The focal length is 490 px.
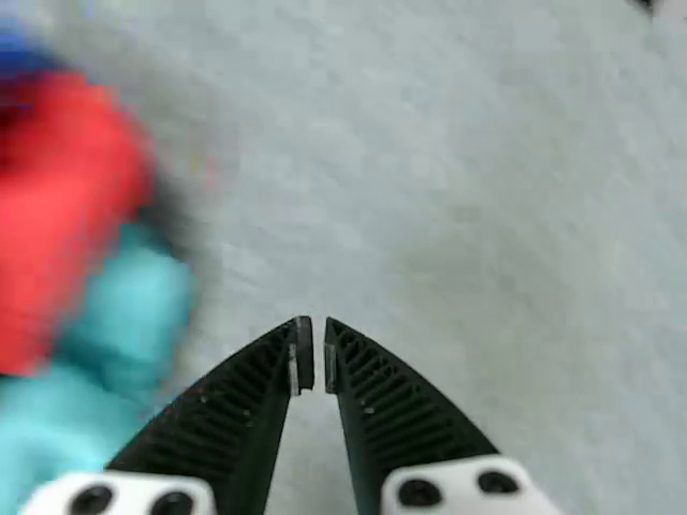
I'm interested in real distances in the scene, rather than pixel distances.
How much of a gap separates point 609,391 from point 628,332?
0.033 metres

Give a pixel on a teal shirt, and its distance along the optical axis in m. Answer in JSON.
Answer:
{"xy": [102, 343], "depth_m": 0.200}

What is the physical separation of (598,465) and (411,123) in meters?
0.205

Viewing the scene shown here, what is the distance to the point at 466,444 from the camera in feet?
0.279

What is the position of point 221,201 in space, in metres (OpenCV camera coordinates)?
(-0.050, -0.023, 0.227)

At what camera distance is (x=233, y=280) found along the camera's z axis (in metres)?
0.228

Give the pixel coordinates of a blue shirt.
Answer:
[22, 55]

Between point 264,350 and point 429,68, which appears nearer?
point 264,350

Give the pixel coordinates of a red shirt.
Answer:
(64, 205)

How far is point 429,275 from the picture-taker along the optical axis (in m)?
0.244

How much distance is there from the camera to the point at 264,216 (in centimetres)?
23.0

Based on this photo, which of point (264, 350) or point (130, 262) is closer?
point (264, 350)

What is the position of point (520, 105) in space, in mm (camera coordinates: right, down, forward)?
(97, -74, 251)

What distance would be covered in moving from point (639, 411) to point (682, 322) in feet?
0.179

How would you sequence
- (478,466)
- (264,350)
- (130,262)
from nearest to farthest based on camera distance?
(478,466) < (264,350) < (130,262)

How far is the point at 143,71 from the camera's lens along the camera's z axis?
0.220 metres

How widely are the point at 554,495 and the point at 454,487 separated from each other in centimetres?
22.5

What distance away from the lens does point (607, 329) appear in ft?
0.853

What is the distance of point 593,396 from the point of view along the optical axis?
0.847 feet

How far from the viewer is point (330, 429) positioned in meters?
0.235
